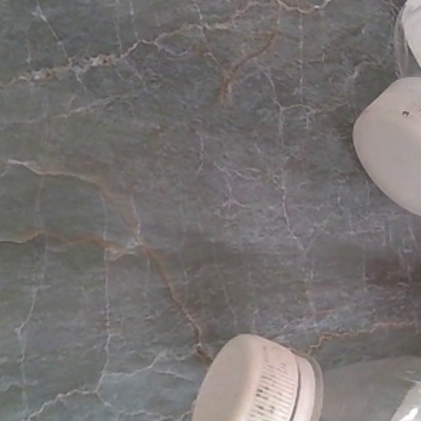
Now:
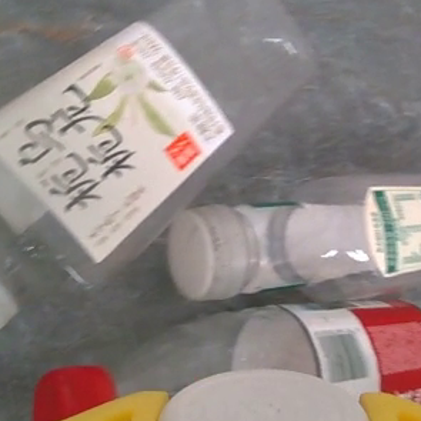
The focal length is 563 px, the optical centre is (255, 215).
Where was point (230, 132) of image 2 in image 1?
out of view
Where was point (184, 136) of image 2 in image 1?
out of view
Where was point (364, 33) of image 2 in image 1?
out of view
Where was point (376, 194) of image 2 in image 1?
out of view
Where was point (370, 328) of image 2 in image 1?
out of view
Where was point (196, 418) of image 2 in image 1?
moved
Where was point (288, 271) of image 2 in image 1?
out of view
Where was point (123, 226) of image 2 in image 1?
out of view
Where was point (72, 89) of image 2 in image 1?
out of view
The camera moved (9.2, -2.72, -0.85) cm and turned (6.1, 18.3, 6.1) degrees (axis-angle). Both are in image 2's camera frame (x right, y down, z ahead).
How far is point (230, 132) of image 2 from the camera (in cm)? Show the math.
In image 1: out of view, so can't triangulate
Depth ≈ 23.1 cm
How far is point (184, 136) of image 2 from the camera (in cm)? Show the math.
In image 1: out of view, so can't triangulate
Depth ≈ 21.7 cm
